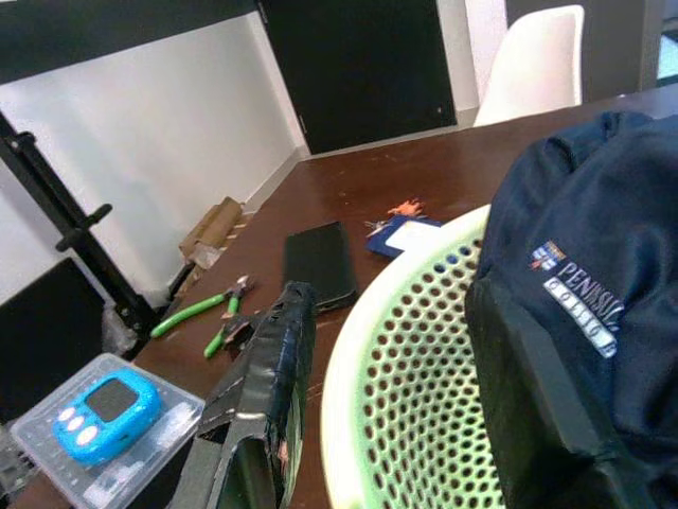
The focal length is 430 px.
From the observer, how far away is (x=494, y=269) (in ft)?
0.856

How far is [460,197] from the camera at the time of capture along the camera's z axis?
508mm

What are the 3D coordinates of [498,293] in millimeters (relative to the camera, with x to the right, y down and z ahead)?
(33, 8, 91)

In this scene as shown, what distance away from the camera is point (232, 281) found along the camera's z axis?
0.515 m

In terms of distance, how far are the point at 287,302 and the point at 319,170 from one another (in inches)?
26.65

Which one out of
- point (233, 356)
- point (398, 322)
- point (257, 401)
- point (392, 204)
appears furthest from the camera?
point (392, 204)

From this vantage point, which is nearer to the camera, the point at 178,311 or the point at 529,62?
the point at 178,311

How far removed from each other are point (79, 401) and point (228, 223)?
136.4 cm

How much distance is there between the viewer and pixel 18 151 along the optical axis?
105.4 cm

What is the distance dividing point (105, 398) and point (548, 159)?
335 millimetres

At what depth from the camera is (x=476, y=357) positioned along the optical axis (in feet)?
0.325

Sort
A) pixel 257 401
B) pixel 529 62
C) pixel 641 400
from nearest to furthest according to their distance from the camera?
pixel 257 401 < pixel 641 400 < pixel 529 62

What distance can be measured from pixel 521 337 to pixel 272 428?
0.045 m

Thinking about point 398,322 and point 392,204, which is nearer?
point 398,322

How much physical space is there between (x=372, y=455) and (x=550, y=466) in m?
0.141

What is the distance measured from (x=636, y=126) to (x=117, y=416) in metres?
0.371

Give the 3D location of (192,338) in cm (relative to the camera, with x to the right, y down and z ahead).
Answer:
(-15.2, 8.7, 44.0)

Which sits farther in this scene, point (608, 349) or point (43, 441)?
point (43, 441)

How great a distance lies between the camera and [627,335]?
0.187 metres

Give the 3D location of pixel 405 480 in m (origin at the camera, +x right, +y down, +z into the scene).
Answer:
(0.030, 0.107, 0.202)

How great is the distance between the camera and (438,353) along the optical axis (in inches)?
10.74

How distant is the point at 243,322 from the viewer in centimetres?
40.5

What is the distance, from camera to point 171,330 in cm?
46.7
